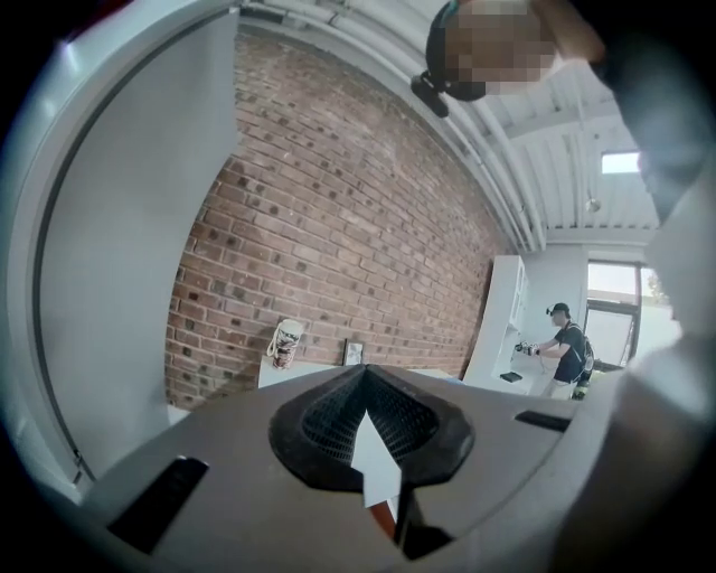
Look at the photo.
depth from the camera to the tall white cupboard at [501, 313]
125.6 cm
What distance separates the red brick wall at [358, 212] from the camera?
75.9 cm
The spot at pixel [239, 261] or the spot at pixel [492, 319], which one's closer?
The spot at pixel [239, 261]
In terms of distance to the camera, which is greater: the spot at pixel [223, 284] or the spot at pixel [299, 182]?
The spot at pixel [299, 182]
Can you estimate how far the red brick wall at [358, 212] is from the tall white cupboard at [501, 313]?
150.2 cm
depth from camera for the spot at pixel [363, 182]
75.4 cm
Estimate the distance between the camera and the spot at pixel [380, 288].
85.6 cm
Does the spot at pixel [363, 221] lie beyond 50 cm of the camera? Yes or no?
Yes
